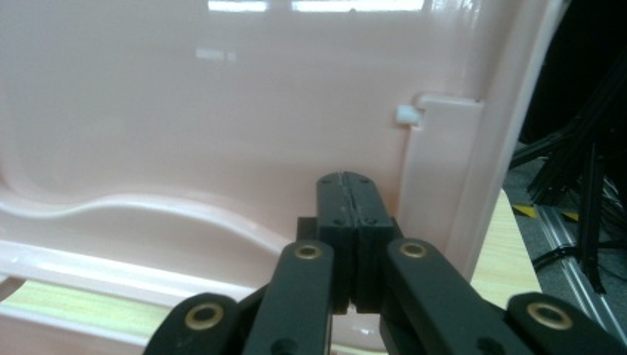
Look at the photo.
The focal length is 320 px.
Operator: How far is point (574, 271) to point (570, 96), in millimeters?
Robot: That's roughly 548 mm.
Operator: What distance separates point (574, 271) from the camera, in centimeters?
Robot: It's about 95.7 cm away.
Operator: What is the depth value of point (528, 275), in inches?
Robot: I'd estimate 10.9 in.
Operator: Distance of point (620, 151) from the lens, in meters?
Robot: That's 1.032 m.
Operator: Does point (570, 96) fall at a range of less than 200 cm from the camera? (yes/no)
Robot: yes
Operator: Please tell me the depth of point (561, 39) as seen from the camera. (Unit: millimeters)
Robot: Approximately 938 mm.
